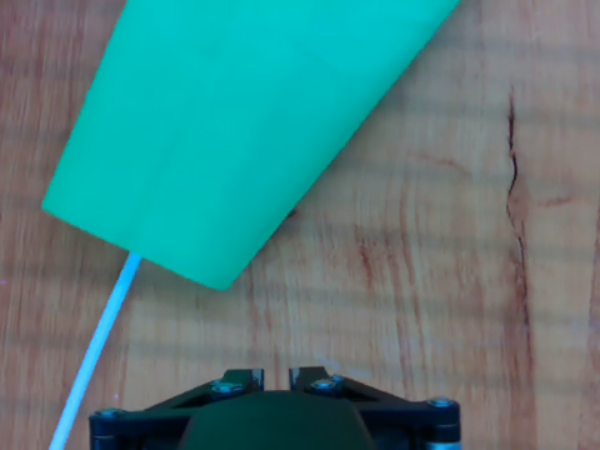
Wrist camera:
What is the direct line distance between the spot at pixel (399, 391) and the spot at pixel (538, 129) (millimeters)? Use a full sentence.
Between the spot at pixel (399, 391) and the spot at pixel (538, 129), the distance is 179 mm.
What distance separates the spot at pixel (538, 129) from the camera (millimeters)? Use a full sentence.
The depth of the spot at pixel (538, 129) is 348 mm.
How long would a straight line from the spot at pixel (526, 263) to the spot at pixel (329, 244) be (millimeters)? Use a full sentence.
The spot at pixel (526, 263) and the spot at pixel (329, 244) sit about 119 mm from each other.
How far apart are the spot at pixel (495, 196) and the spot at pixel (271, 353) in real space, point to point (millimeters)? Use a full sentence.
From the spot at pixel (495, 196) to the spot at pixel (271, 353) it is 164 mm.
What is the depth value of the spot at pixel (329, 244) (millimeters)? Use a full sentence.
The photo places the spot at pixel (329, 244) at a depth of 340 mm.
